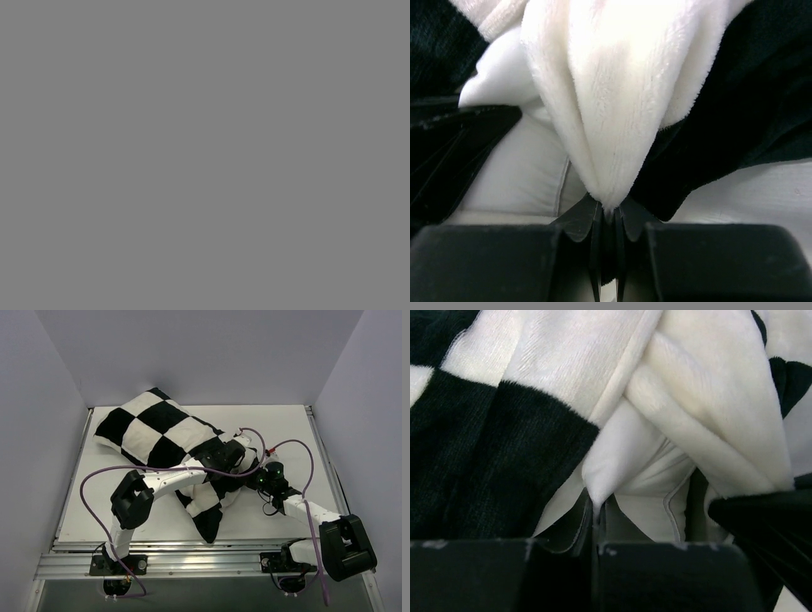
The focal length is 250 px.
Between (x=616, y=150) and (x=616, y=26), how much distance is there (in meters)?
0.048

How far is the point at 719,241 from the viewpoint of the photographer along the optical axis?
0.032 meters

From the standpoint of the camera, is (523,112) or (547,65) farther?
(523,112)

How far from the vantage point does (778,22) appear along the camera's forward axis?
0.387ft

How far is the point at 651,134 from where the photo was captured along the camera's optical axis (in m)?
0.094

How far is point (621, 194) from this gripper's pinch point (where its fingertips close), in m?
0.051

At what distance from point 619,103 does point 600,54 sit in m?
0.020

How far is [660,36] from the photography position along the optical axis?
8.9 cm

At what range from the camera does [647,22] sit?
9.2 cm

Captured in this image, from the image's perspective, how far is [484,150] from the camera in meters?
0.147

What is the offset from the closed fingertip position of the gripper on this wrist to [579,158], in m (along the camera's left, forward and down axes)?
(0.009, -0.047, -0.016)

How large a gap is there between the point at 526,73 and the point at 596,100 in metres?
0.052

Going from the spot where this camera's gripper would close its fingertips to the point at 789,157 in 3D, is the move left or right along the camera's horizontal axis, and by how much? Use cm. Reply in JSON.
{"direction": "right", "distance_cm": 10.0}

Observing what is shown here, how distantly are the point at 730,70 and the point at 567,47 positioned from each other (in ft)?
0.276

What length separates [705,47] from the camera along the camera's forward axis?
9.4cm

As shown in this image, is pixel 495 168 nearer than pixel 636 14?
No

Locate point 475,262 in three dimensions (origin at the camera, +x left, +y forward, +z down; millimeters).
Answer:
(17, 31, 14)

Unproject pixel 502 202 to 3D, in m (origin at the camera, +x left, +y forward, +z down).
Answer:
(0.071, 0.163, 0.034)

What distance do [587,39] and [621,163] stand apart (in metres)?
0.050

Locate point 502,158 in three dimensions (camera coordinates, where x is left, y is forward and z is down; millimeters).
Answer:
(69, 159, 4)

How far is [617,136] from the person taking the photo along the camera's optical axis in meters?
0.096

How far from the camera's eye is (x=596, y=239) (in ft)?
0.265

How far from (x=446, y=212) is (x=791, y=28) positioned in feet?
0.650
